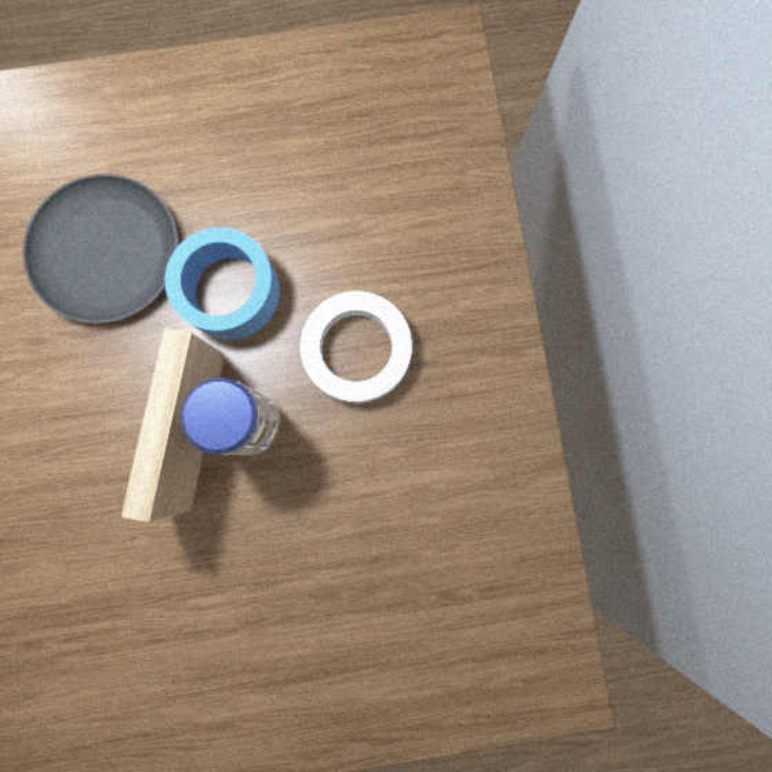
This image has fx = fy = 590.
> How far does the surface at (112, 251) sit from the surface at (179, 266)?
11 cm
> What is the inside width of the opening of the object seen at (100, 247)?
16 cm
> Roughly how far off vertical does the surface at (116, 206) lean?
89°
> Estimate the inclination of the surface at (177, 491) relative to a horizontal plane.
90°
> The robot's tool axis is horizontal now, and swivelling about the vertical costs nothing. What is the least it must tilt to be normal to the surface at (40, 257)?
60°
